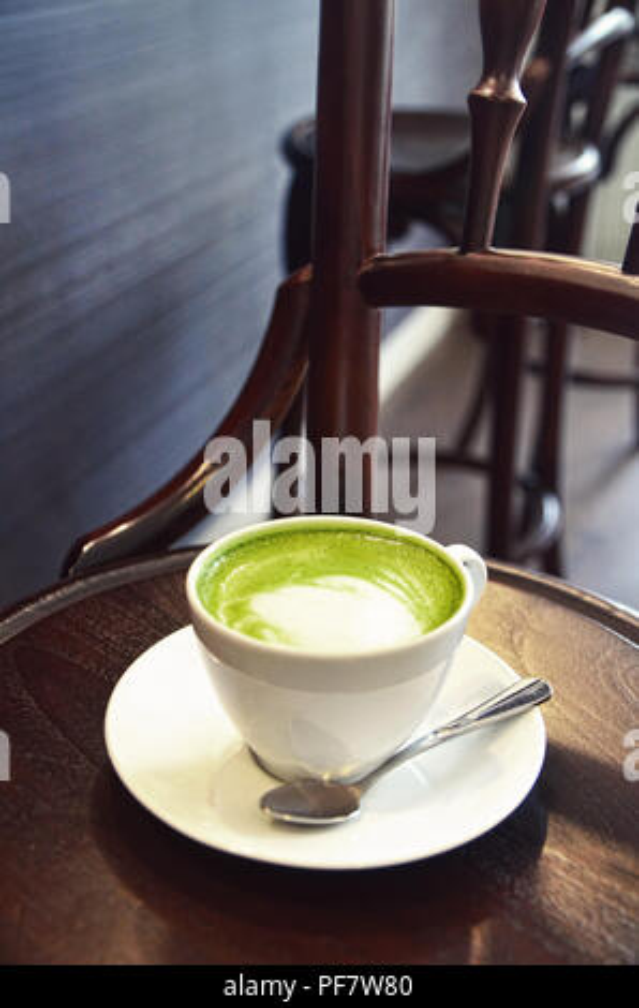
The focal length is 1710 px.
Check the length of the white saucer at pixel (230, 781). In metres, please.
Approximately 0.15 metres
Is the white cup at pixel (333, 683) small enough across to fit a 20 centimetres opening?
Yes
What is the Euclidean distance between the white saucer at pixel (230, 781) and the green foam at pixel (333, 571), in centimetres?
Approximately 9 centimetres
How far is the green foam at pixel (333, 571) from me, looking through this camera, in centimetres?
Approximately 64 centimetres
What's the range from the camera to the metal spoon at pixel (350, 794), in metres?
Approximately 0.60 metres
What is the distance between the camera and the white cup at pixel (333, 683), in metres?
Approximately 0.58 metres
